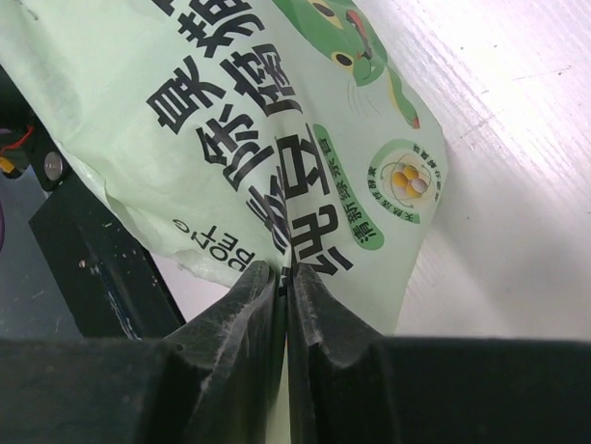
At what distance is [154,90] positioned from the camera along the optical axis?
141 millimetres

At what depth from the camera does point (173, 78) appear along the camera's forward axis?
140mm

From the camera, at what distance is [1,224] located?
49.5 centimetres

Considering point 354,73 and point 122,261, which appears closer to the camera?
point 354,73

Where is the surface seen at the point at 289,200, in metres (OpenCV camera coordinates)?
(-0.002, -0.007, 0.138)

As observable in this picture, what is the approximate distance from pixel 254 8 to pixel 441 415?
0.500ft

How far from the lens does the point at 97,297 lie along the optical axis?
1.390 ft

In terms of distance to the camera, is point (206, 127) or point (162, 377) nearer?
point (162, 377)

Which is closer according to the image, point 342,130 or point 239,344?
point 239,344

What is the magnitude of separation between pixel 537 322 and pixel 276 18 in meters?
0.224

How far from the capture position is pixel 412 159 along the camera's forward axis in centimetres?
19.5

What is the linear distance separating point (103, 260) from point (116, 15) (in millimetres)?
316

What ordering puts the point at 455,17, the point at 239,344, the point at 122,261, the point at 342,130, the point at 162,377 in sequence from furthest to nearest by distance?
the point at 122,261 → the point at 455,17 → the point at 342,130 → the point at 239,344 → the point at 162,377

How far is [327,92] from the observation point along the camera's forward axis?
17.4 cm

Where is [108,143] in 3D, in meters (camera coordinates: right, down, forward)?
(-0.066, -0.028, 0.145)

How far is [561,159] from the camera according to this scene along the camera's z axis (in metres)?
0.235

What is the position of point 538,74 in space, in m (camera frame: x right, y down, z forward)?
(0.138, -0.083, 0.235)

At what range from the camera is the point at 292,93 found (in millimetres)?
145

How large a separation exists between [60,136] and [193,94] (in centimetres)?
5.8

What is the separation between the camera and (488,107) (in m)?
0.249

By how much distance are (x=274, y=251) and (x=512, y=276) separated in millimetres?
181

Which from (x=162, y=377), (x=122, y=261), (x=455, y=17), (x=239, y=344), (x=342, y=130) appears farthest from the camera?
(x=122, y=261)
